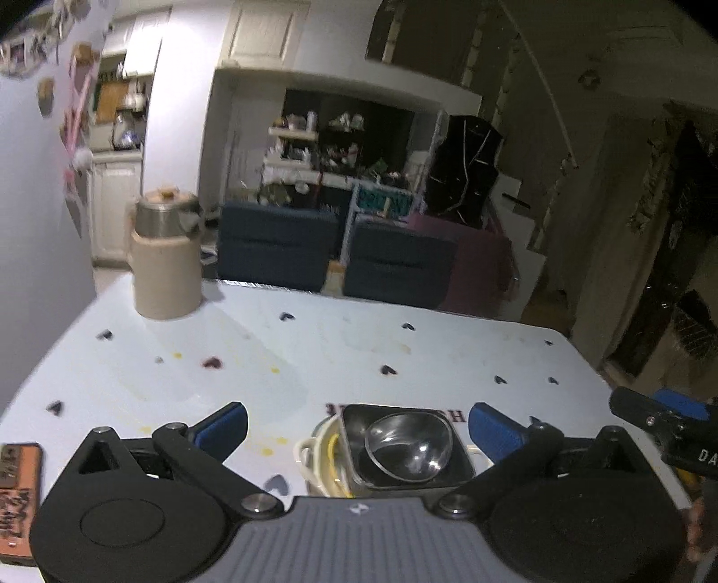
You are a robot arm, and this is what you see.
Compute the depth of point (510, 222) in camera coordinates. In metres, please. Just the number.
2.19
Compute the depth of point (465, 232) in camera coordinates. In metres, please. Just the number.
2.01
Compute the depth of point (233, 73) in camera coordinates. In metres, please. Just the number.
1.62
Compute the depth of point (351, 565) in camera coordinates. In metres, please. Just the number.
0.04
Compute the depth of point (537, 414) in camera coordinates. In metres, please. Just the number.
0.55
